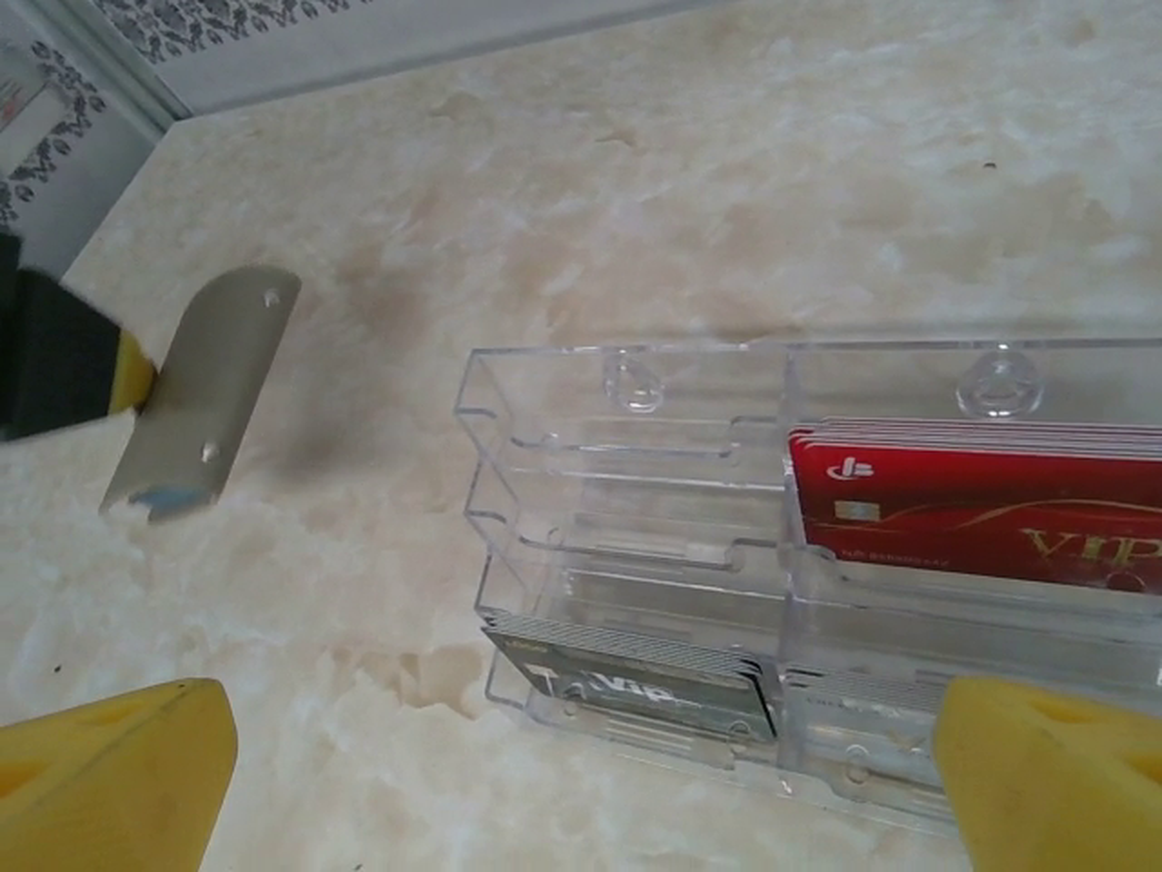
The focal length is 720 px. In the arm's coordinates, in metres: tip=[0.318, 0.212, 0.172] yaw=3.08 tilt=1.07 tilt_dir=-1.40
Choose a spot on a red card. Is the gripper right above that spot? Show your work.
Red card: at (1066, 518)
Spot straight below the gripper: (785, 821)
Gap right in the image ≈ 0.084 m
Gap up in the image ≈ 0.051 m
Image right, in the arm's axes = (cos(yaw), sin(yaw)) = (cos(3.08), sin(3.08)) = (-0.998, 0.062)
Image up, in the arm's axes = (-sin(yaw), cos(yaw)) = (-0.062, -0.998)
Move = gap right × image right + gap up × image up = 0.084 × (-0.998, 0.062) + 0.051 × (-0.062, -0.998) = (-0.087, -0.046) m
Target = tip + move = (0.318, 0.212) + (-0.087, -0.046) = (0.231, 0.166) m
Distance to move = √((-0.087)² + (-0.046)²) = 0.098 m
Lined up (within 0.02 m)? 0.098 ≥ 0.02, so no
